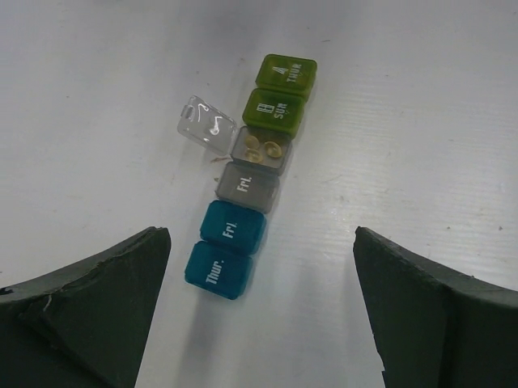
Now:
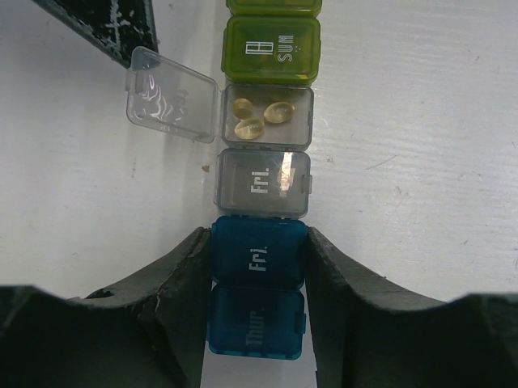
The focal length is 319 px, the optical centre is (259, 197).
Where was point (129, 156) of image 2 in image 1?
[172, 170]
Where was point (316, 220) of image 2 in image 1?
[283, 215]
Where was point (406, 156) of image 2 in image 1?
[348, 176]
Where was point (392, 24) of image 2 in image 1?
[344, 92]
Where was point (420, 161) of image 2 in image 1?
[358, 179]
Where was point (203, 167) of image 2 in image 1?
[215, 179]
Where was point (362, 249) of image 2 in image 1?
[313, 237]
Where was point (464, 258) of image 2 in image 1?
hidden
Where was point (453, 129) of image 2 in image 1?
[383, 159]
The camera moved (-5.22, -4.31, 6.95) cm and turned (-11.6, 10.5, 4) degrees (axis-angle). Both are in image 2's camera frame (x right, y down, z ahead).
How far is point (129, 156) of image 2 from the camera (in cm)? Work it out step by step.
In image 1: (172, 170)
Lens distortion: small
With the camera's turn undone = (172, 170) rotated by (11.6, -10.5, -4) degrees = (96, 107)
Parallax in y = 107 - 156 = -49 px
Pixels from centre = 107 - 197 = -90 px
Depth = (focal length × move down - pixels from centre × move ahead) / parallax = (319 × (-4.31) - (-90) × 6.95) / (-49) = (-1374.89 - (-625.5)) / (-49) = -749.39 / (-49) = 15.3 cm
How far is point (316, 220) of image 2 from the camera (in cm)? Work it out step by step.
In image 1: (283, 215)
Lens distortion: small
With the camera's turn undone = (283, 215) rotated by (11.6, -10.5, -4) degrees = (223, 150)
Parallax in x = 223 - 316 = -93 px
Pixels from centre = 223 - 259 = -36 px
Depth = (focal length × move right - pixels from centre × move ahead) / parallax = (319 × (-5.22) - (-36) × 6.95) / (-93) = (-1665.18 - (-250.2)) / (-93) = -1414.98 / (-93) = 15.2 cm
